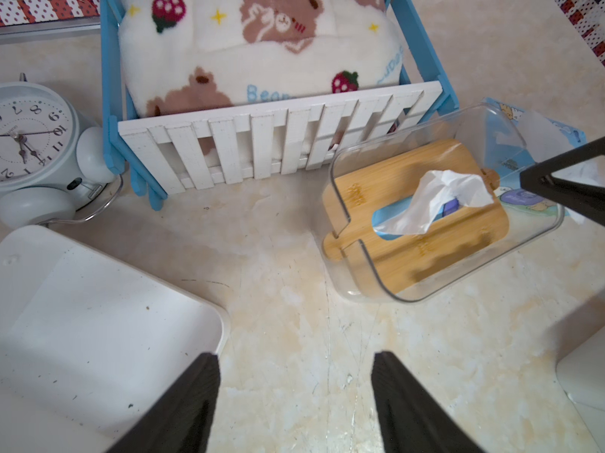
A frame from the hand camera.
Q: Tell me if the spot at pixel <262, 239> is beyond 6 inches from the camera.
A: yes
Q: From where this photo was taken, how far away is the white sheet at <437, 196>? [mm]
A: 224 millimetres
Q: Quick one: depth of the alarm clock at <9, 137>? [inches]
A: 8.6 inches
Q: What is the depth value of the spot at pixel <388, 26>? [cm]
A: 26.5 centimetres
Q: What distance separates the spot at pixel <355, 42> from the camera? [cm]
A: 24.9 centimetres
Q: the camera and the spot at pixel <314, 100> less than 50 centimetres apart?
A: yes
